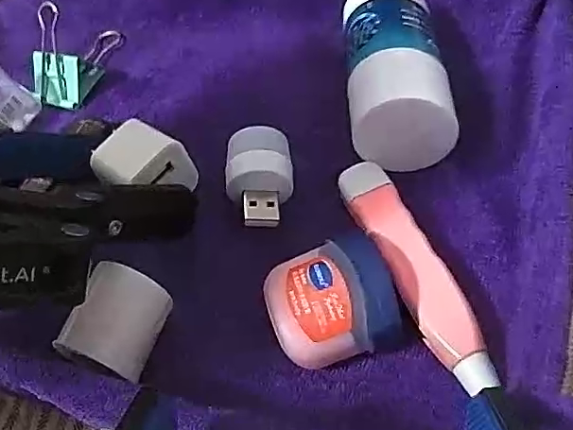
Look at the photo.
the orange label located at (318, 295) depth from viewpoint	6.4 in
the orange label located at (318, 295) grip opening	0.7 in
